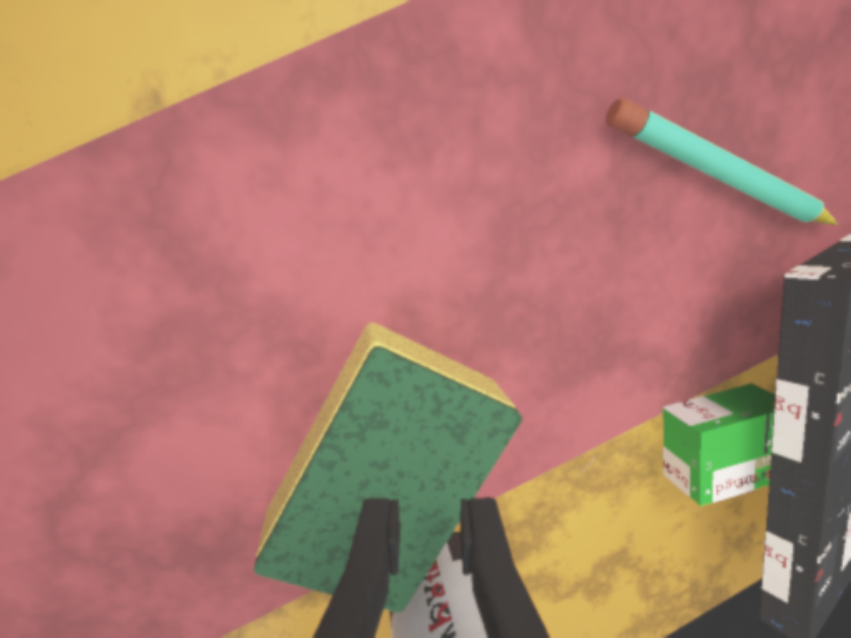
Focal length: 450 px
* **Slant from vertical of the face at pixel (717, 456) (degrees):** 90°
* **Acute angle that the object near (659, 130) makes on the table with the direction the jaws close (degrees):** 21°
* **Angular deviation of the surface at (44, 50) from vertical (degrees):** 90°
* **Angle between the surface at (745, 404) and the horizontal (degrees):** 90°
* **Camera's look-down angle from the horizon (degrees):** 71°
